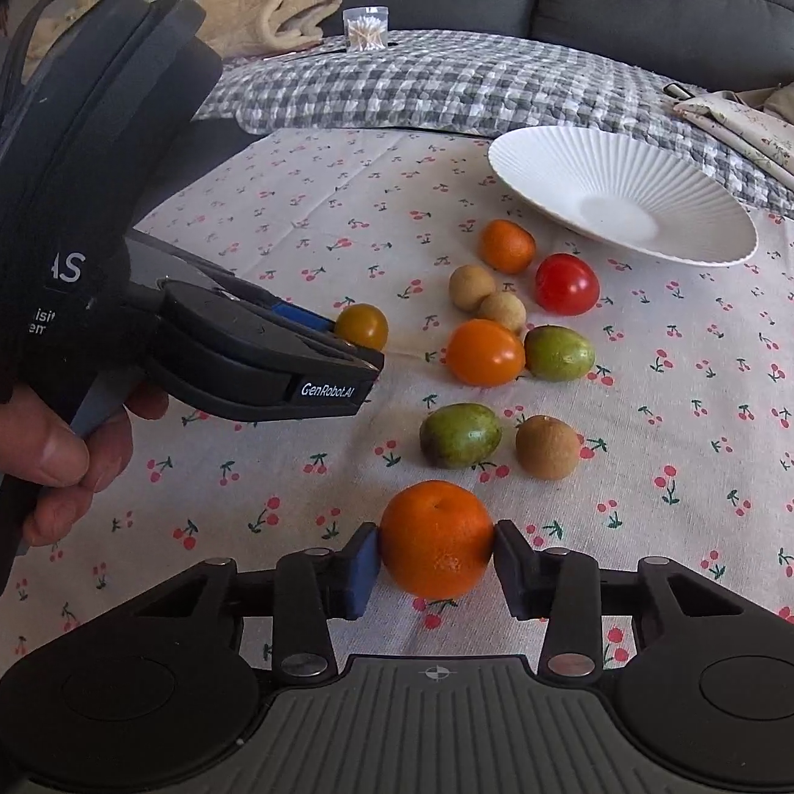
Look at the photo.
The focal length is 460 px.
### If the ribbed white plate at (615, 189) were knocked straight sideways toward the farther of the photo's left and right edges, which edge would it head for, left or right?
left

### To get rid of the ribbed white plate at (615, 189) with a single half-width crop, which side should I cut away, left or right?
right

